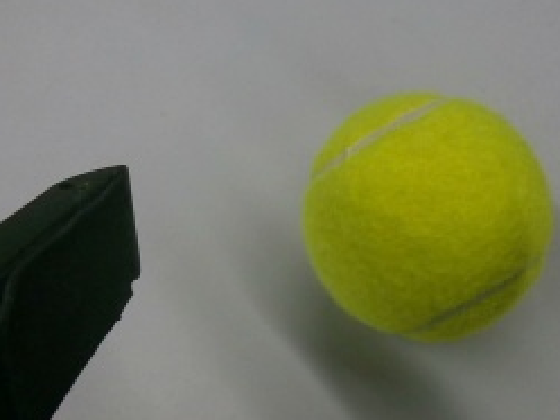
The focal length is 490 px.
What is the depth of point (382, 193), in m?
0.109
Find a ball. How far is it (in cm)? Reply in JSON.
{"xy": [430, 215], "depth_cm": 10.6}
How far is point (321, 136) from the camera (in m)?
0.189
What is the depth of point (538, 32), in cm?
21.4
